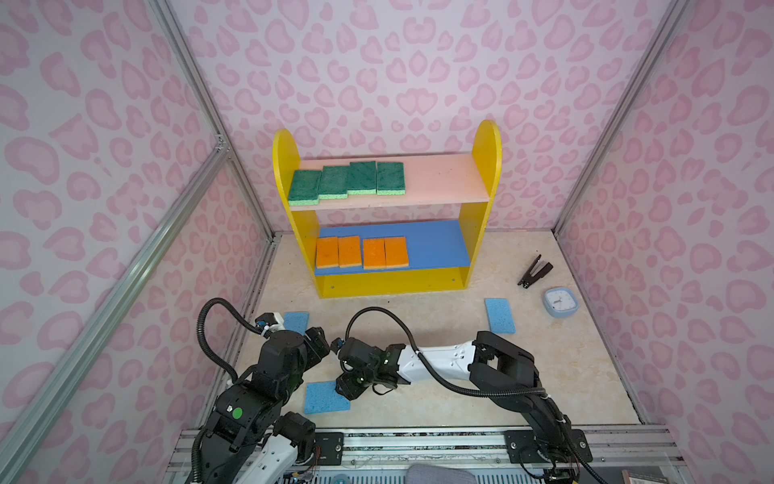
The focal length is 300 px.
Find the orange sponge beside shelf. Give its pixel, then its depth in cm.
(396, 254), 95.0 cm
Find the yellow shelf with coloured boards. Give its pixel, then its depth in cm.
(419, 221), 121.8 cm
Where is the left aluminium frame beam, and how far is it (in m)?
(204, 176), 0.826 m
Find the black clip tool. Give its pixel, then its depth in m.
(529, 278), 1.050 m
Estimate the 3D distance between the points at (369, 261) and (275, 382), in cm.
49.4
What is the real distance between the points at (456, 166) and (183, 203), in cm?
70.7
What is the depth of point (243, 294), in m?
1.095
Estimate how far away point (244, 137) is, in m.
0.955
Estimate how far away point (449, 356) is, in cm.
54.9
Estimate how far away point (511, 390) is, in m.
0.490
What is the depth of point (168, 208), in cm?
74.2
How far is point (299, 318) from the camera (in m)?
0.973
